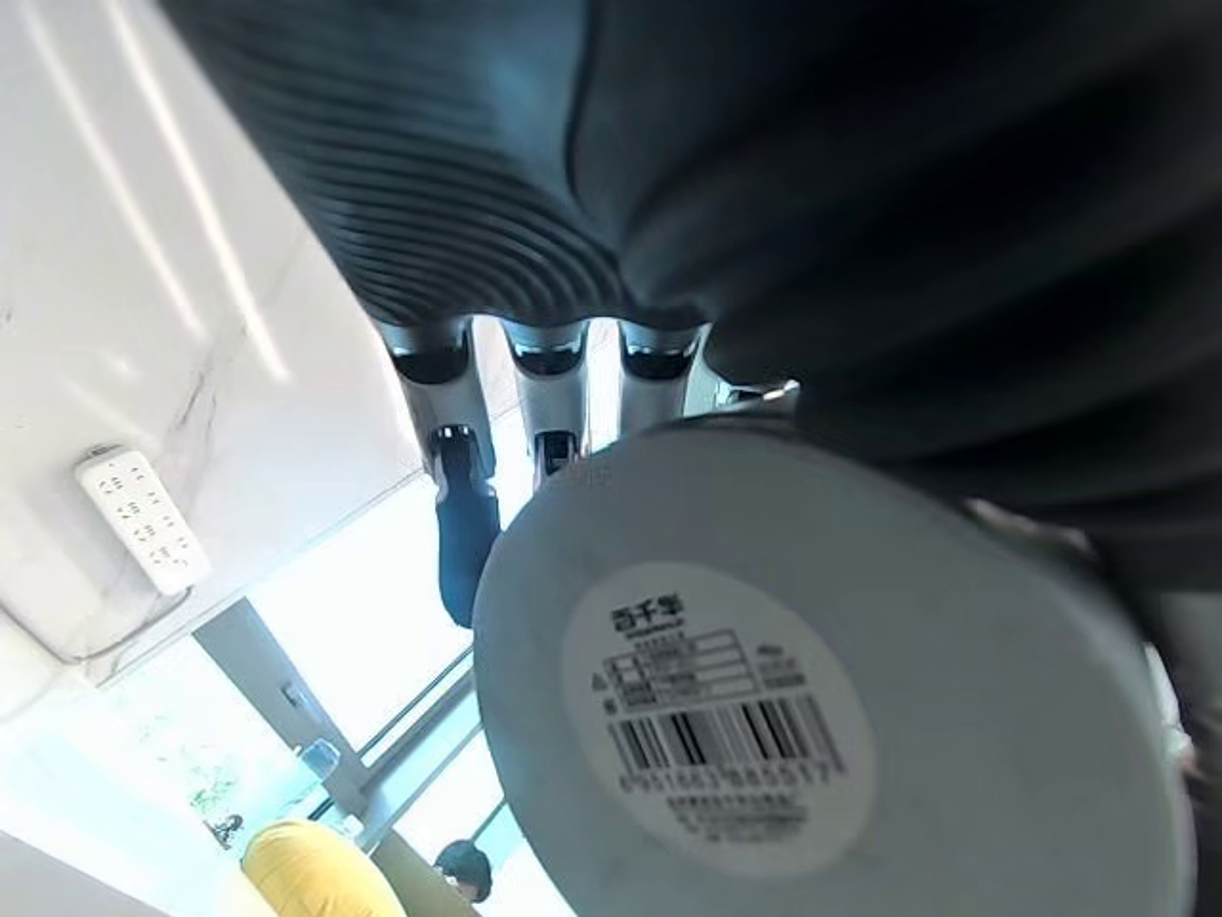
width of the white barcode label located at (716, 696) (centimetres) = 4.8
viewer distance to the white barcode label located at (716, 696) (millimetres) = 82
